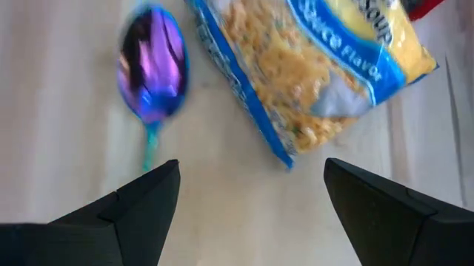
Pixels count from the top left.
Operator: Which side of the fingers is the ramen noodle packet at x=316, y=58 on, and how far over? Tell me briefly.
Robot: Something like 1.2 inches right.
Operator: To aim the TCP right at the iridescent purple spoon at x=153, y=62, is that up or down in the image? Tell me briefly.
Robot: Up in the wrist-cam view.
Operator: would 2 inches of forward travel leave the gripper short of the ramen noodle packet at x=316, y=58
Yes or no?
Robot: no
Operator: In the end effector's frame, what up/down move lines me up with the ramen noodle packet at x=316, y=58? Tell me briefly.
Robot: It's 1.9 inches up in the gripper's frame.
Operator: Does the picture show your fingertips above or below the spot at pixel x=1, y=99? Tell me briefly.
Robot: In the picture, the fingertips are below the spot at pixel x=1, y=99.
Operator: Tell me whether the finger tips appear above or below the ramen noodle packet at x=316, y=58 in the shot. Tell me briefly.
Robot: In the shot, the finger tips are below the ramen noodle packet at x=316, y=58.
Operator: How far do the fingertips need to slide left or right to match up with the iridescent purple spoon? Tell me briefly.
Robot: Estimate: 2.2 inches left.
